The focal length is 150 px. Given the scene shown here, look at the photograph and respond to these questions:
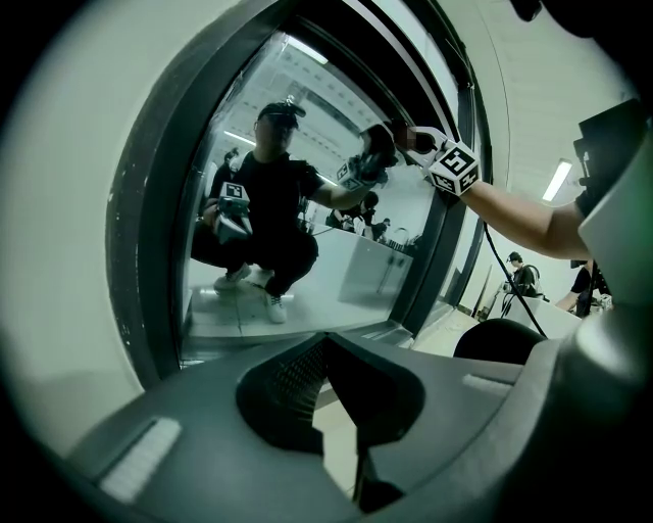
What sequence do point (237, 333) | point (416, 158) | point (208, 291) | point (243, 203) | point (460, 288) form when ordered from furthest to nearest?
point (460, 288) > point (208, 291) > point (237, 333) > point (243, 203) > point (416, 158)

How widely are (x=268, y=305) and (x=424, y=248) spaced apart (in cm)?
88.5

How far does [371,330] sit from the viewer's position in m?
0.650

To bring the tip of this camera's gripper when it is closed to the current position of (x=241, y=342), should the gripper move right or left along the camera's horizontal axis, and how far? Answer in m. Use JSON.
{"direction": "left", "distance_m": 0.233}

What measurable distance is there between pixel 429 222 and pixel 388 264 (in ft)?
2.836

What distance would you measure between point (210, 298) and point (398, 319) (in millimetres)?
1035

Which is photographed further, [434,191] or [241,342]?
[434,191]

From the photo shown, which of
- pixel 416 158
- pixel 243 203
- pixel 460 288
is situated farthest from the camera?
pixel 460 288

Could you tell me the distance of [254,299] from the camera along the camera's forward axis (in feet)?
2.896

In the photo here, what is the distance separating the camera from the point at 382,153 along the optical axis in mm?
394

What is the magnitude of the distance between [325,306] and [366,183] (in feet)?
2.927

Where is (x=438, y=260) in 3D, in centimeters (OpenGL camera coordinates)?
(55.3, -0.6, -66.7)

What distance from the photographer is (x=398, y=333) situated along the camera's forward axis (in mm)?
687

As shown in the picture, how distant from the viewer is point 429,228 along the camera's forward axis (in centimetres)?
69.8

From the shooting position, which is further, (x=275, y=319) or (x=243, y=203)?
(x=275, y=319)

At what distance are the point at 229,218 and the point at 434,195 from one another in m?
0.915

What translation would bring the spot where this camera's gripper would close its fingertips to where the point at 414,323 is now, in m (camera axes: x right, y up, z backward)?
(0.459, -0.283, -0.609)

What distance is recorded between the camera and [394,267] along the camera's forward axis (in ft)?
5.258

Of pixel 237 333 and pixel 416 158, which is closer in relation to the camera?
pixel 416 158

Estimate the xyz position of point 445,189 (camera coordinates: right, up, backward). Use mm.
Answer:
(254, 150, -264)

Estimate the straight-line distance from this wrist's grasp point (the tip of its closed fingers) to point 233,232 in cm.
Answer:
40.7

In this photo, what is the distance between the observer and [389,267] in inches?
60.84

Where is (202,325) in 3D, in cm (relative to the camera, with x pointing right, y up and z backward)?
(-53.1, -28.1, -52.7)

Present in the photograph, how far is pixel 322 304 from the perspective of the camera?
1.129 meters

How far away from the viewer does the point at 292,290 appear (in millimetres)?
1175

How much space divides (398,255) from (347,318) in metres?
0.949

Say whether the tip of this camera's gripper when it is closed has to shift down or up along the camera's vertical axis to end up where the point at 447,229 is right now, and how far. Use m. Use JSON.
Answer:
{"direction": "up", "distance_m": 0.204}
